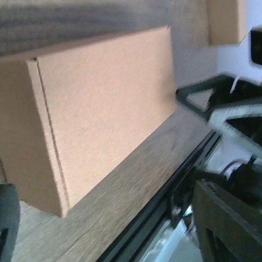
Quick one: lateral offset from the jaws to the box @ (102, 106)?
0.2 centimetres left

How far in front of the tool tip does the box @ (102, 106) sit along the approach axis, ignoring sideways offset?
A) 5.4 centimetres
B) 8.7 centimetres
C) 14.0 centimetres
D) 3.4 centimetres
B

